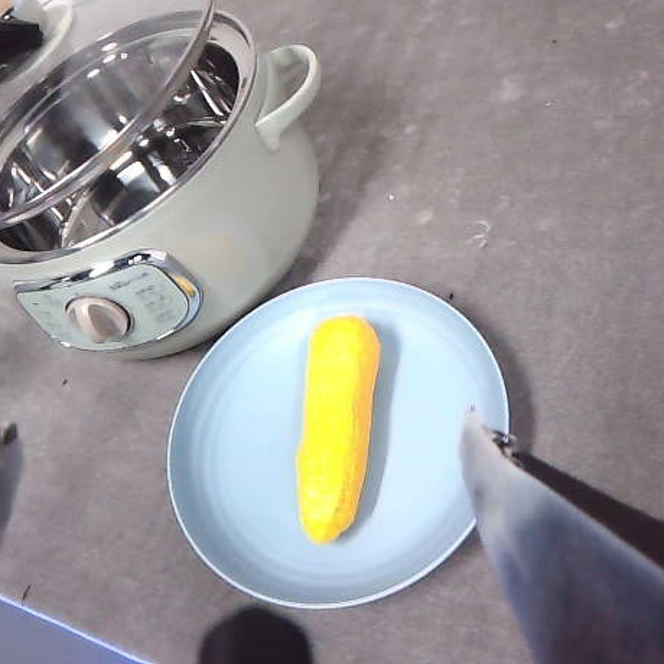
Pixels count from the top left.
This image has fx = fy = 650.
Prompt: For someone standing across from the camera and looking straight back at it, is the corn to the left or right of the open steamer?
Response: Left.

Prompt: If this photo were flipped top-to-bottom, would the lid appear to the left or right of the open steamer?
Response: Left.

Prompt: To make the corn bump the lid by a sideways shove, should the shove go leftward or rightward, as the camera sees it?
Response: Leftward.

